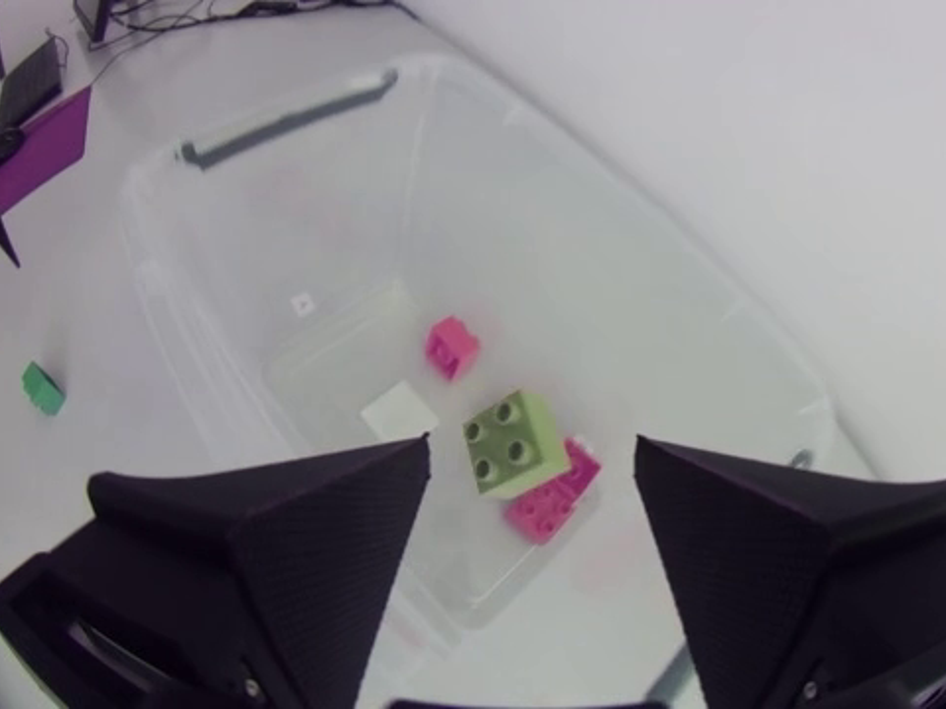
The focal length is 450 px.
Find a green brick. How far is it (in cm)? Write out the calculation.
Pixel: (519, 455)
Opposite edges: (492, 406), (532, 487)
Size in the image = √((532 − 492)² + (487 − 406)²) = 90 px
Actual size ≈ 5.4 cm
Depth = focal length × actual size / size in the image = 450 × 5.4 / 90 = 27.0 cm
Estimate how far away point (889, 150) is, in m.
0.28
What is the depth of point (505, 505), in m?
0.28
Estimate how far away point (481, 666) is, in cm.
22.0
